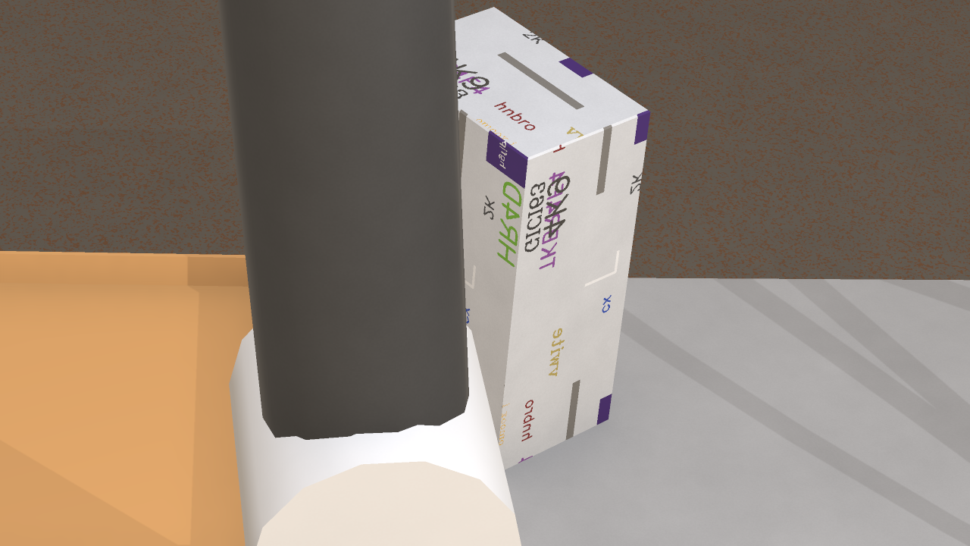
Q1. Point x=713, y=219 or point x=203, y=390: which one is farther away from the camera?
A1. Point x=713, y=219 is further.

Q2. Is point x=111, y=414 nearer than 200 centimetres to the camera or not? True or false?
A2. true

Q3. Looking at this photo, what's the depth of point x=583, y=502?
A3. Looks like 103.6 centimetres.

